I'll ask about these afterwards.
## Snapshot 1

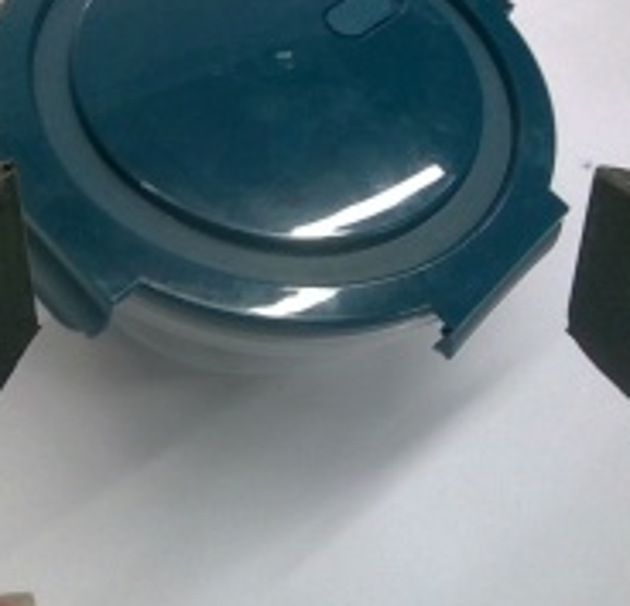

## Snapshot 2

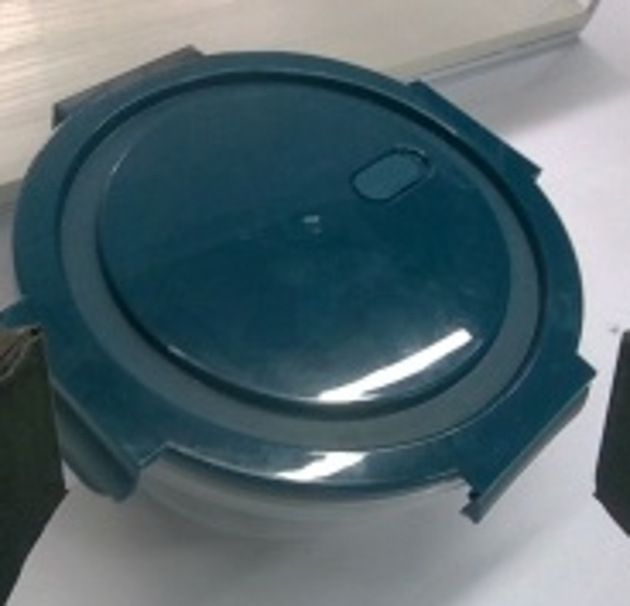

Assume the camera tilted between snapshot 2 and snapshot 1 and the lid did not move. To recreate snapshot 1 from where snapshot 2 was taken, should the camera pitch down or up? Down.
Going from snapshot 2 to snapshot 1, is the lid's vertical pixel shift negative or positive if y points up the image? Positive.
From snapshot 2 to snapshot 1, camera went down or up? Down.
